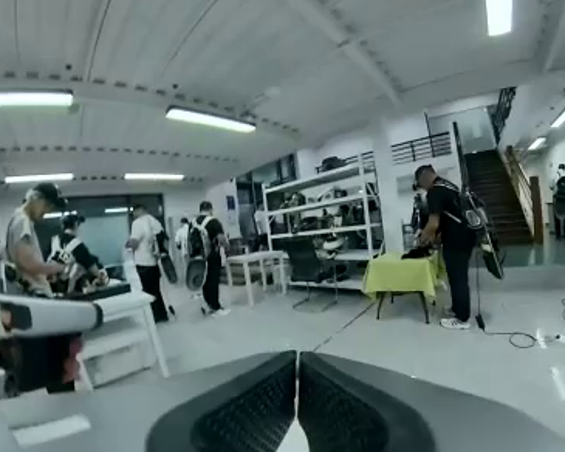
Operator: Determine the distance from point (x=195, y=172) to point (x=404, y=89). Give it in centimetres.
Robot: Approximately 460.3cm.
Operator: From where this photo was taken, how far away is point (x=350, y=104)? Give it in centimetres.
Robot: Point (x=350, y=104) sits about 361.7cm away.
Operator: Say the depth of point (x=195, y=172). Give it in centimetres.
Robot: Point (x=195, y=172) sits about 537.7cm away.
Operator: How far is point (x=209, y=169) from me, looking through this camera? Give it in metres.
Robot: Its depth is about 5.457m.
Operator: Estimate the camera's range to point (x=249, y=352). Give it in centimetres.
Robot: I'd say 211.3cm.
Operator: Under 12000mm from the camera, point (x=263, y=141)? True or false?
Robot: True.
